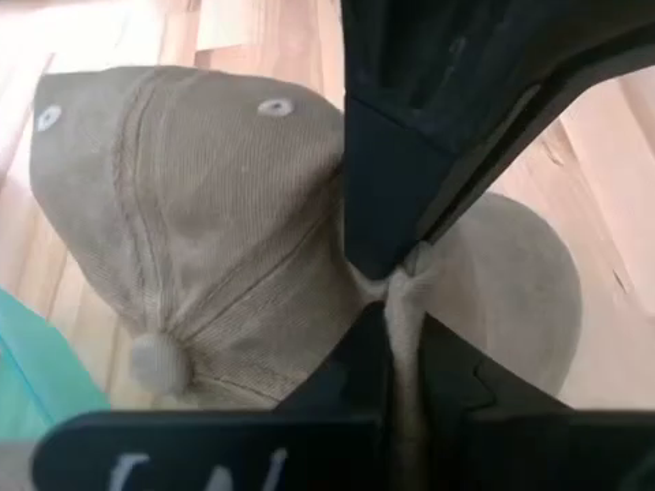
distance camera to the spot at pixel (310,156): 10.2 cm
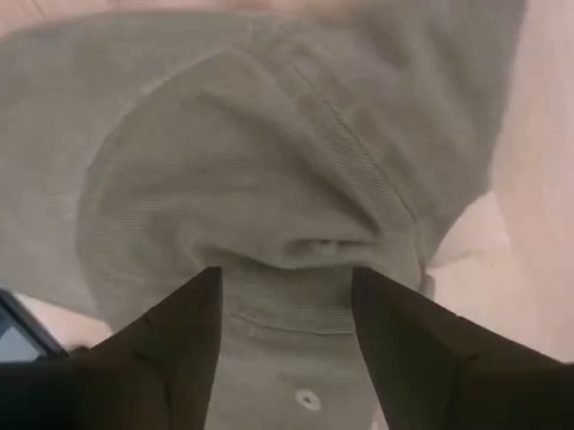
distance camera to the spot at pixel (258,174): 13.8 cm
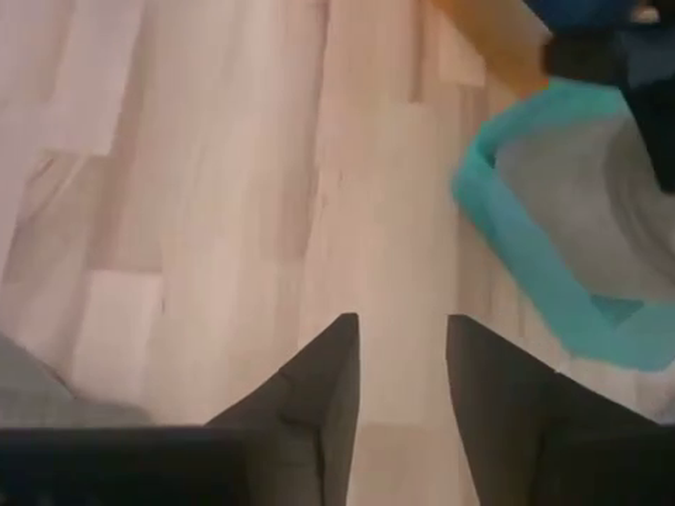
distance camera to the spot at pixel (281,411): 6.2 cm
